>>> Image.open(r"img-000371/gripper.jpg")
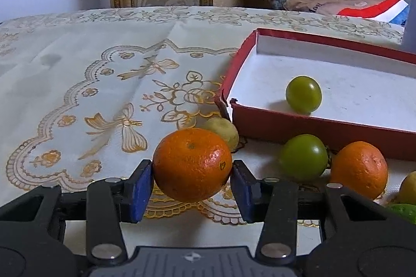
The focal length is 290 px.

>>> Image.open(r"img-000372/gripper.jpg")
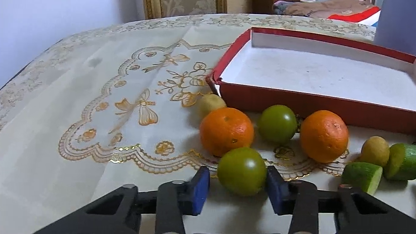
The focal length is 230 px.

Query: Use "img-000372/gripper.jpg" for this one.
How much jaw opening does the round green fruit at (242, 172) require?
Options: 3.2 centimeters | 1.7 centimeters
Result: 3.2 centimeters
